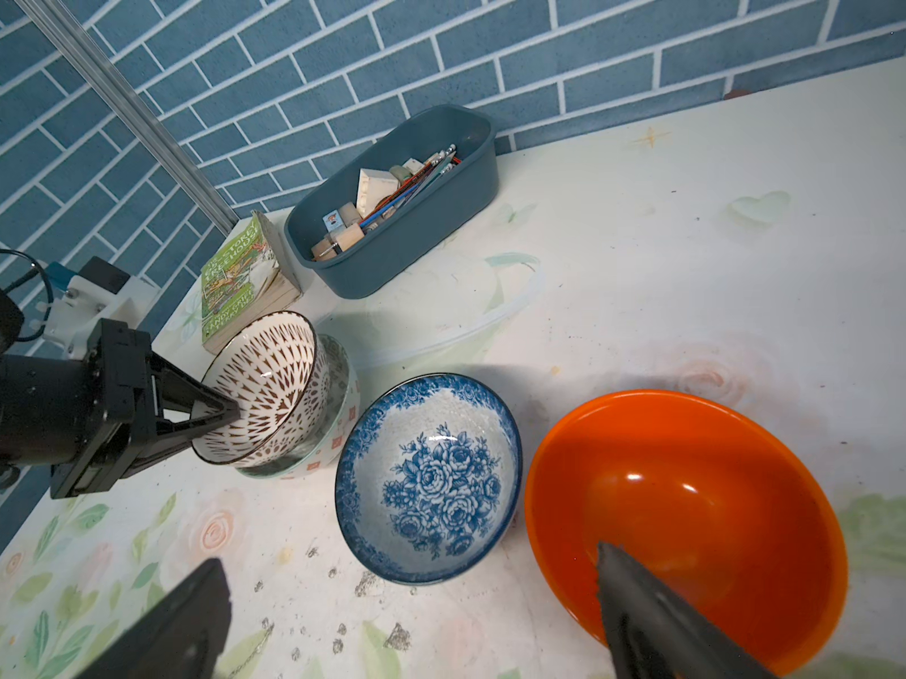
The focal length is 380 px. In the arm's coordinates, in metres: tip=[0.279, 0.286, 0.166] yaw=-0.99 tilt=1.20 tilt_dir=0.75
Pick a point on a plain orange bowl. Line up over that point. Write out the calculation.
Plain orange bowl: at (680, 500)
Going straight down, the gripper lands at: (528, 640)
Offset right in the picture ≈ 0.091 m
Offset up in the picture ≈ 0.051 m
Picture right, in the arm's axes = (cos(yaw), sin(yaw)) = (cos(-0.99), sin(-0.99)) = (0.549, -0.836)
Picture up, in the arm's axes = (-sin(yaw), cos(yaw)) = (0.836, 0.549)
Move = offset right × picture right + offset up × picture up = 0.091 × (0.549, -0.836) + 0.051 × (0.836, 0.549) = (0.093, -0.048) m
Target = tip + move = (0.279, 0.286) + (0.093, -0.048) = (0.372, 0.238) m
Distance to move = √(0.093² + (-0.048)²) = 0.105 m
Lined up before the move (within 0.02 m)? 0.105 ≥ 0.02, so no
